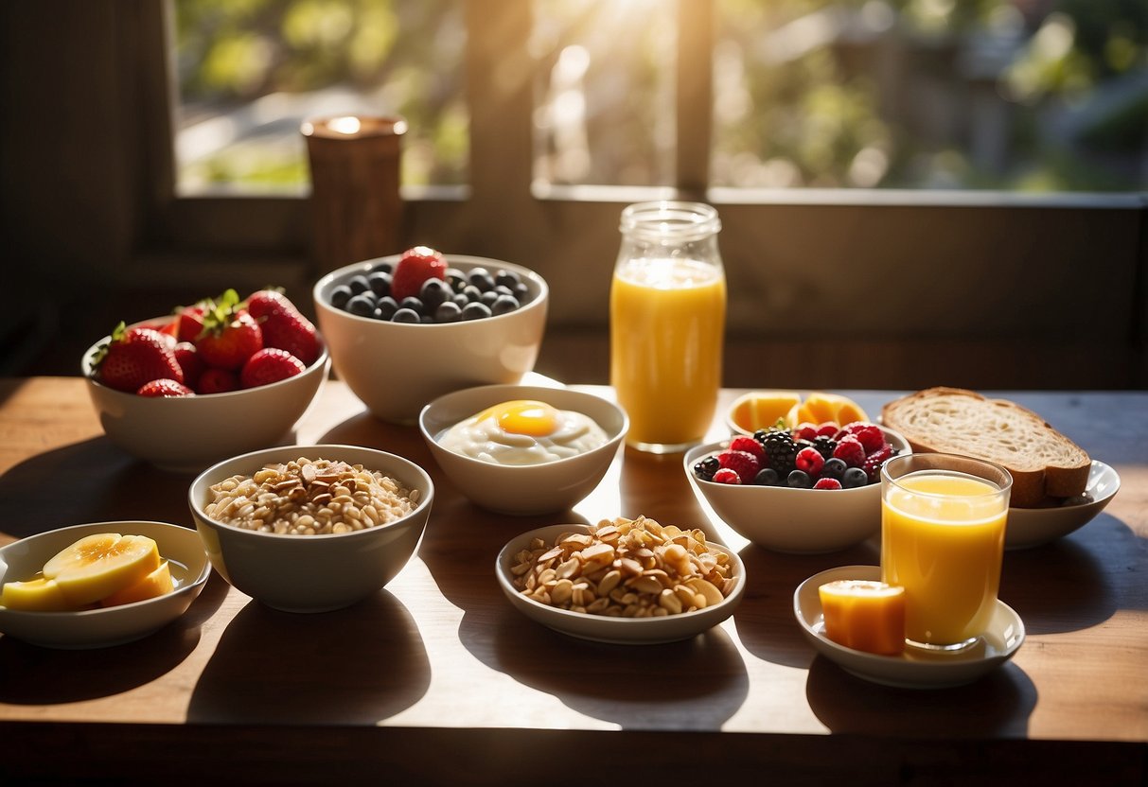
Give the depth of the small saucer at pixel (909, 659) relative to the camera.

Roughly 90.5 centimeters

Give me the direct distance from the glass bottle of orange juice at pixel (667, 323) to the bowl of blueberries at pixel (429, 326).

Roughly 16.0 centimeters

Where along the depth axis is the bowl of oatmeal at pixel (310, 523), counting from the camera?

Roughly 96.2 centimeters

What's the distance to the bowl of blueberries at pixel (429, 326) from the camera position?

Roughly 118.8 centimeters

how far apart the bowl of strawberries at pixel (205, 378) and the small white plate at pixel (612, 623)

Roughly 36.5 centimeters

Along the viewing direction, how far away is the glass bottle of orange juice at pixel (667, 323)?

Roughly 120.0 centimeters

